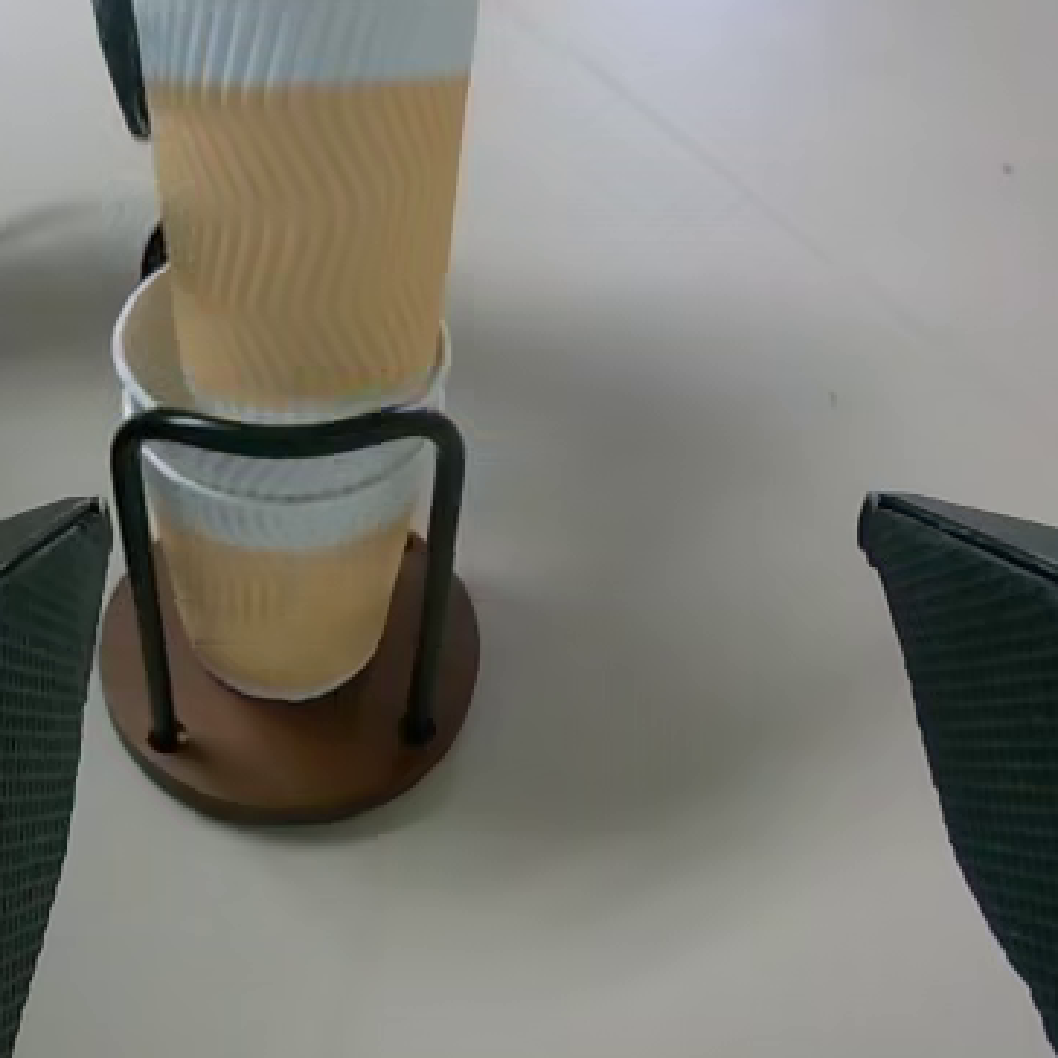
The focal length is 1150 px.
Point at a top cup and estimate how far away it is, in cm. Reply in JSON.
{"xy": [306, 85], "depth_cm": 18.0}
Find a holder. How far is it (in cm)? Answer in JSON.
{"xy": [326, 760], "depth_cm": 26.2}
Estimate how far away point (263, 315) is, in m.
0.205
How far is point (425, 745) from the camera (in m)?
0.267
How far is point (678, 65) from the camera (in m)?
0.526
